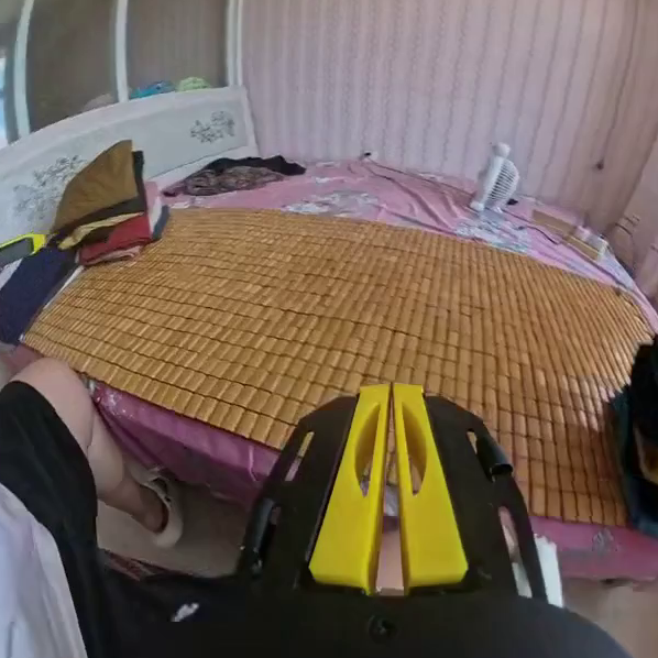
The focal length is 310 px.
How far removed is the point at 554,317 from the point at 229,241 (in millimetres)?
1018

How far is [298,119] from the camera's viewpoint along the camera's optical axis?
7.015ft

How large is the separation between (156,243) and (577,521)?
1410 mm

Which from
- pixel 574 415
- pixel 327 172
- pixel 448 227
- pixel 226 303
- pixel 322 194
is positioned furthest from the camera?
pixel 327 172

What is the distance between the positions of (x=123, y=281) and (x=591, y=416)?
1267mm

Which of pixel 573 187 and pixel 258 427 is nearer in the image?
pixel 258 427

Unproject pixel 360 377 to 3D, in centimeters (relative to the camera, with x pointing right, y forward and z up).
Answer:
(5.4, 53.3, -8.5)

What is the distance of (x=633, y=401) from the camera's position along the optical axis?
1.100 feet

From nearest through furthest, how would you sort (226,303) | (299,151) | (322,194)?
(226,303)
(322,194)
(299,151)

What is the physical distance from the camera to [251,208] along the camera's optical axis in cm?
128.8

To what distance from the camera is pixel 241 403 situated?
1.643 ft

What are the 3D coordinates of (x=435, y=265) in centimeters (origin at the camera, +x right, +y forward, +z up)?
(30.2, 86.4, 19.2)

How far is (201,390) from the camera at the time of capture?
1.733 feet

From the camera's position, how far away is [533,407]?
0.463 metres

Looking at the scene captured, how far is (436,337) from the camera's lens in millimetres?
616

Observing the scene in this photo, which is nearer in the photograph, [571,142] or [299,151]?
[571,142]

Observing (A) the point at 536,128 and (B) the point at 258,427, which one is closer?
(B) the point at 258,427

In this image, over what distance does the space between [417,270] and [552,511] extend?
68.2cm

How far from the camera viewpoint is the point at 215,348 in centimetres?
61.1

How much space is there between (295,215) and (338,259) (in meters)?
0.428

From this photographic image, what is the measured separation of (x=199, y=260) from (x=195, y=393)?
0.545 metres

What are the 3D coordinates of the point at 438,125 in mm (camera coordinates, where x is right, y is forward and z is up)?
(669, 1818, 1421)

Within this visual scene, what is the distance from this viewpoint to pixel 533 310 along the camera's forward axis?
27.45 inches
